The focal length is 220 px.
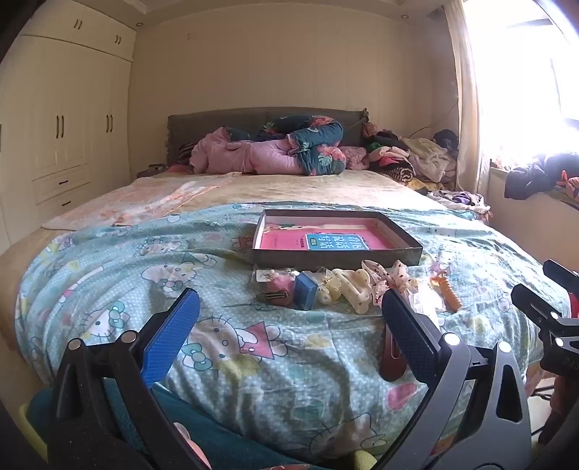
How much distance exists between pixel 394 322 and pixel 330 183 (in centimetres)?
110.2

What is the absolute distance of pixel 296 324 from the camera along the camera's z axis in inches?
9.72

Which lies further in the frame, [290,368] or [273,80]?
[273,80]

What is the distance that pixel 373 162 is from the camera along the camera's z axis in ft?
6.097

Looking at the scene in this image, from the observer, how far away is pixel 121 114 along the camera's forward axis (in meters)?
1.944

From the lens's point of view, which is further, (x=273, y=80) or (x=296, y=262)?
(x=273, y=80)

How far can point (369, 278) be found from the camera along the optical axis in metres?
0.284

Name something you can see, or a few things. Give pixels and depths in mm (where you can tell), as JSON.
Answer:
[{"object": "pink pompom clip", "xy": [276, 285], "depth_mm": 274}, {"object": "blue block", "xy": [306, 289], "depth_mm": 266}, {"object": "shallow dark box", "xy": [338, 256], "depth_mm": 342}, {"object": "dotted bow", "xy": [392, 276], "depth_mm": 296}, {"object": "orange spiral tie", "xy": [449, 291]}, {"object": "maroon snap clip", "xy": [391, 355], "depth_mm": 191}]

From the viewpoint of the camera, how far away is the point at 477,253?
1.245ft

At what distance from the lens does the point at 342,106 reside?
2172 mm

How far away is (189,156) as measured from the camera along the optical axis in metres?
1.892

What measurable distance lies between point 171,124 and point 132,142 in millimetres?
764

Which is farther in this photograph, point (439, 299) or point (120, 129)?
point (120, 129)

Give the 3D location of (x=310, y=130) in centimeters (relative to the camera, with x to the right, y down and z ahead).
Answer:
(15.3, -71.5, 148.0)

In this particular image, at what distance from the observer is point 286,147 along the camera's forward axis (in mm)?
1447

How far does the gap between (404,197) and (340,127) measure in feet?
2.984

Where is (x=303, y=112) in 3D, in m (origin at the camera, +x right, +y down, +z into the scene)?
(0.149, -1.248, 2.125)

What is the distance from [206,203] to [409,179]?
1627 millimetres
